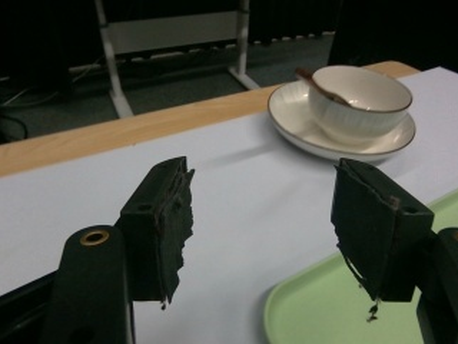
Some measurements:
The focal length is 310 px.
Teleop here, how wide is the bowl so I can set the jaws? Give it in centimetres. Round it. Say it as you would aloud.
ten centimetres
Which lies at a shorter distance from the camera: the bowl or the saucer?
the bowl
